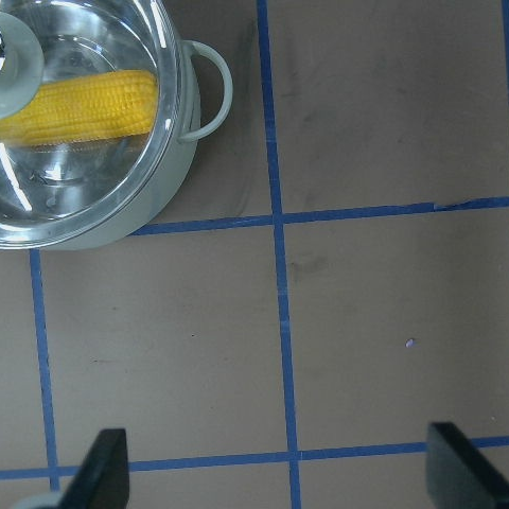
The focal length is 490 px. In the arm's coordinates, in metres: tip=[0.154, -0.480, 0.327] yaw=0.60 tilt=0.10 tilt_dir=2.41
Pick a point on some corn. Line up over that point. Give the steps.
Corn: at (110, 105)
Spot straight below the gripper: (258, 315)
Error right in the image ≈ -0.116 m
Error up in the image ≈ 0.180 m
Image right, in the arm's axes = (cos(yaw), sin(yaw)) = (cos(0.60), sin(0.60)) = (0.825, 0.565)
Image up, in the arm's axes = (-sin(yaw), cos(yaw)) = (-0.565, 0.825)
Move = error right · image right + error up · image up = -0.116 · (0.825, 0.565) + 0.180 · (-0.565, 0.825) = (-0.197, 0.083) m
New position = tip + move = (0.154, -0.480) + (-0.197, 0.083) = (-0.043, -0.397) m
Distance to move = √((-0.197)² + 0.083²) = 0.214 m
Already lined up (within 0.02 m)? 0.214 ≥ 0.02, so no
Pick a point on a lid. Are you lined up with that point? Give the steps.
Lid: at (12, 158)
Spot straight below the gripper: (258, 315)
Error right in the image ≈ -0.203 m
Error up in the image ≈ 0.143 m
Image right, in the arm's axes = (cos(yaw), sin(yaw)) = (cos(0.60), sin(0.60)) = (0.825, 0.565)
Image up, in the arm's axes = (-sin(yaw), cos(yaw)) = (-0.565, 0.825)
Move = error right · image right + error up · image up = -0.203 · (0.825, 0.565) + 0.143 · (-0.565, 0.825) = (-0.248, 0.003) m
New position = tip + move = (0.154, -0.480) + (-0.248, 0.003) = (-0.094, -0.477) m
Distance to move = √((-0.248)² + 0.003²) = 0.248 m
Lined up (within 0.02 m)? 0.248 ≥ 0.02, so no
